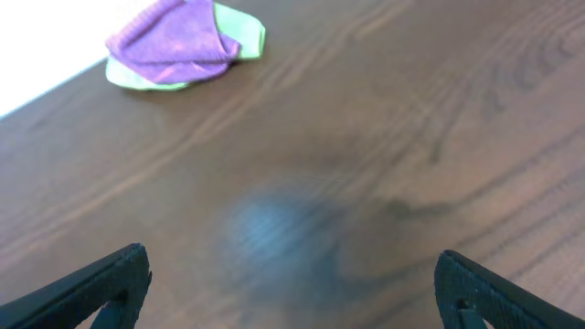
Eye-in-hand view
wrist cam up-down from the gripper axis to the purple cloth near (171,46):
5.2cm up
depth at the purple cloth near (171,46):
35.8cm
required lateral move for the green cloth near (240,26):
left
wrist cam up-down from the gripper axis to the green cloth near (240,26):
7.3cm up
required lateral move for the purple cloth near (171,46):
left
